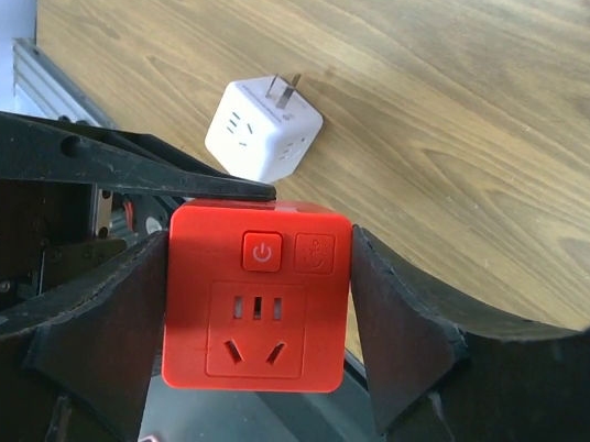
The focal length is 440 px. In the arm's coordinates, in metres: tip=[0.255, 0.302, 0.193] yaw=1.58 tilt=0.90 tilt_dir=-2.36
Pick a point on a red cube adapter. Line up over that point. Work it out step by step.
Red cube adapter: pixel (258, 279)
Where the gripper would land: (260, 237)
Offset right in the image ≈ 0.010 m
Offset up in the image ≈ -0.008 m
Image right, in the arm's axes = (cos(yaw), sin(yaw)) = (cos(1.58), sin(1.58)) = (-0.009, 1.000)
Image up, in the arm's axes = (-sin(yaw), cos(yaw)) = (-1.000, -0.009)
Move = offset right · image right + offset up · image up = 0.010 · (-0.009, 1.000) + (-0.008) · (-1.000, -0.009) = (0.008, 0.010) m
New position = tip + move = (0.255, 0.302) + (0.008, 0.010) = (0.263, 0.312) m
Distance to move = √(0.008² + 0.010²) = 0.013 m
Lined up before the move (within 0.02 m)? 0.013 < 0.02, so yes
